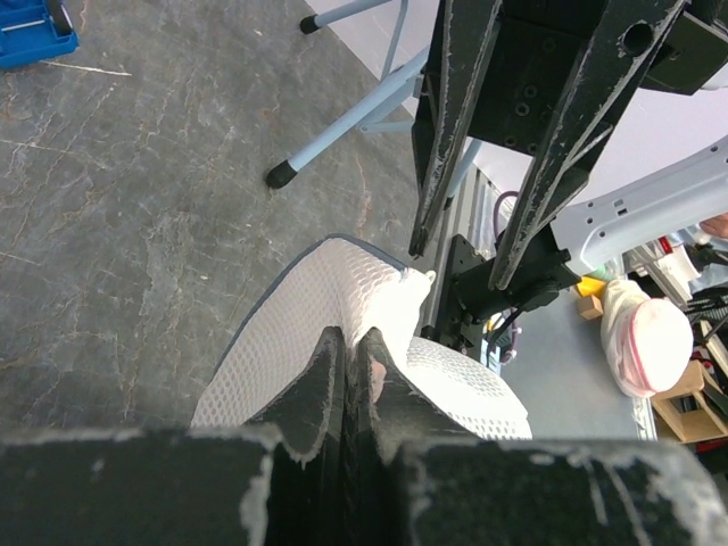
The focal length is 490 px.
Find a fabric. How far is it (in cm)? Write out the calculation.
Pixel: (644, 334)
Endpoints: (646, 295), (646, 396)
Apparent span = 396 - 295 = 101 px
Real span ≈ 17.2 cm
Distance = focal length * real span / apparent span = 490 * 17.2 / 101 = 83.4 cm
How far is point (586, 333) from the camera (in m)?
0.859
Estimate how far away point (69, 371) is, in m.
0.287
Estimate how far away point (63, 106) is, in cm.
35.4
